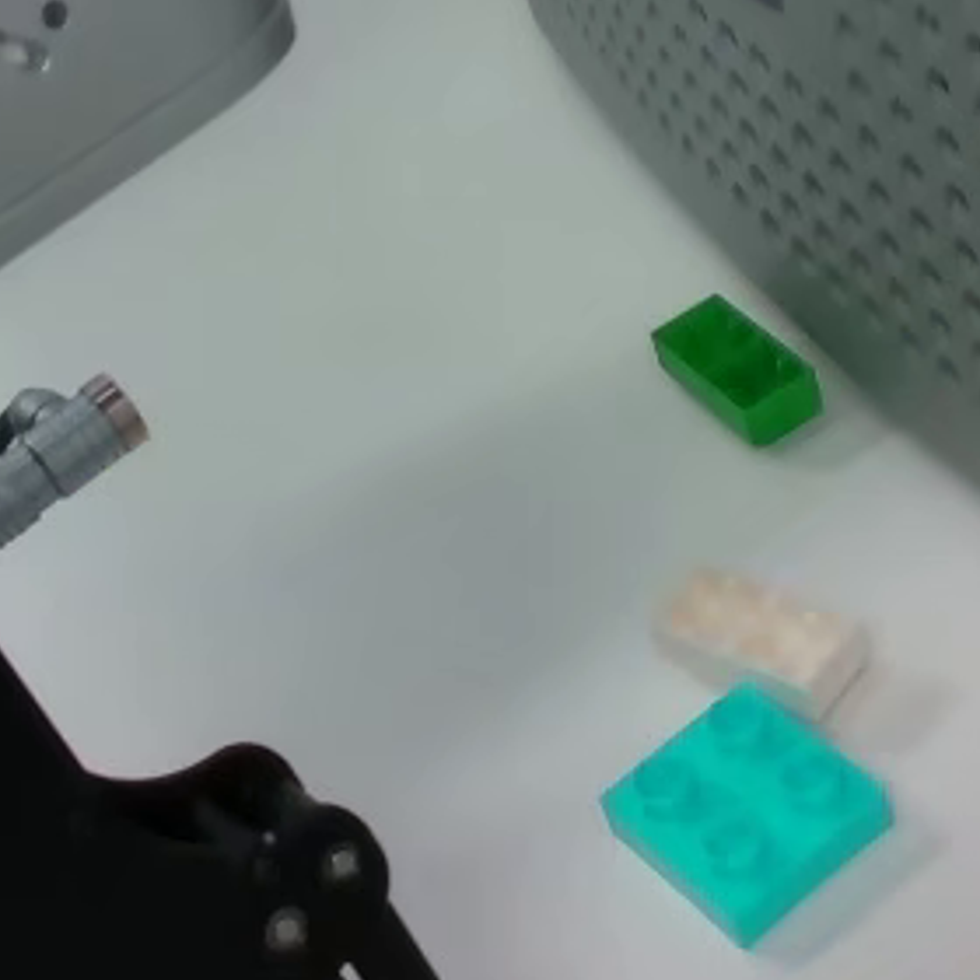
Reading the photo as a north-up map, which of the cream block near (x=768, y=635) or the green block near (x=736, y=372) would you reach first when walking in from its southern edge? -> The cream block
From the viewpoint of someone looking out from the camera, is the teal block near (x=743, y=810) on their right or left? -> Right
To bring the green block near (x=736, y=372) to the middle of the view, should the image content be dragged right or left? -> Left
